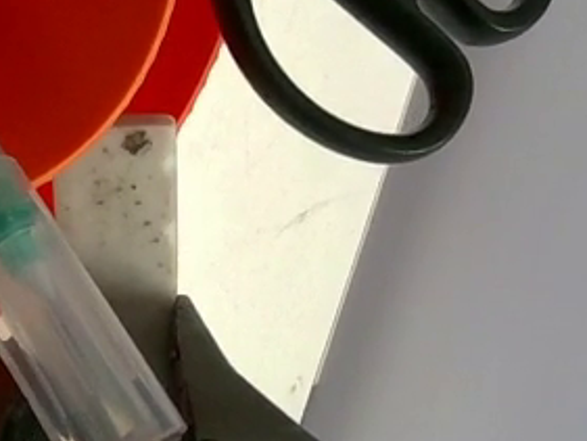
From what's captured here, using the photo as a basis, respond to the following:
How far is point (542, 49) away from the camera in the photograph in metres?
0.442

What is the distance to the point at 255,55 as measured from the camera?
0.456 feet

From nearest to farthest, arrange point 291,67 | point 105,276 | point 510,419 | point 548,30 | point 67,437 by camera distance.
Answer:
1. point 67,437
2. point 105,276
3. point 291,67
4. point 548,30
5. point 510,419

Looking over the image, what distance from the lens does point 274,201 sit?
0.387 metres

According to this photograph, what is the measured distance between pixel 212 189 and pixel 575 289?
21.5 cm

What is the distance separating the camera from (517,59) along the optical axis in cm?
45.1

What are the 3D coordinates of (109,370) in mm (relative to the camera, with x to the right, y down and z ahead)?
(-20, 16, 86)

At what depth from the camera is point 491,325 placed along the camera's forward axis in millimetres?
488

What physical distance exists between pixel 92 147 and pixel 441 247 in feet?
1.297

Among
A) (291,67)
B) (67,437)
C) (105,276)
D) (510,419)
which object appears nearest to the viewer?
(67,437)

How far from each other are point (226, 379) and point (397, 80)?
340 millimetres

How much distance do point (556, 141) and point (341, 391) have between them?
8.62 inches

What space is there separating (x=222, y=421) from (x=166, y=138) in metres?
0.052

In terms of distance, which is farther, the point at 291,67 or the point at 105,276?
the point at 291,67

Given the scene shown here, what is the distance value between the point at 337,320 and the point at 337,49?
22.6cm

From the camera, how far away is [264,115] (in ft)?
1.147

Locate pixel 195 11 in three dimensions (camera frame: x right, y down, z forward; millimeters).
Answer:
(-20, -41, 160)

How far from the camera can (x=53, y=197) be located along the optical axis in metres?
0.122

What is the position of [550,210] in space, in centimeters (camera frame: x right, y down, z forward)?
(13.2, -0.5, 45.5)

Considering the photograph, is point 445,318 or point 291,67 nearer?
point 291,67

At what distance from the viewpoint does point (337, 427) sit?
0.571 metres

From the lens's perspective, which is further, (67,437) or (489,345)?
(489,345)

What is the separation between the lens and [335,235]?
0.450 m
